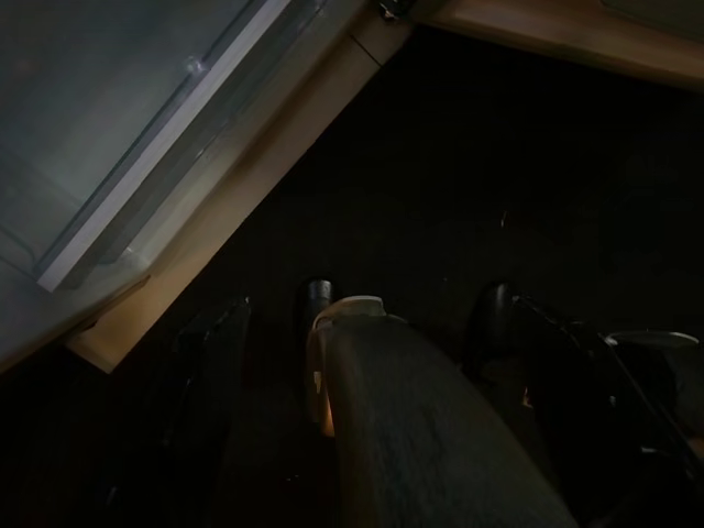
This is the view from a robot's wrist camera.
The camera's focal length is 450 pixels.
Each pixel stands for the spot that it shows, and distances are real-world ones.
What distance separates the point at (282, 84) from the point at (65, 248)?
0.318 metres
What distance separates the point at (220, 316) from the point at (513, 235)?
0.640 metres
What distance separates the point at (297, 65) from the point at (222, 215)?
0.226 metres
Would the point at (220, 316) be more than 0.2 metres from the camera in this shot?
nope
The point at (297, 65) vs the point at (513, 235): is the first one nearer the camera?
yep
Give me the depth of the point at (65, 248).
Around 0.317 metres.
Which of the point at (121, 374) or the point at (282, 84) is the shorter distance from the camera?
The point at (282, 84) is closer to the camera.
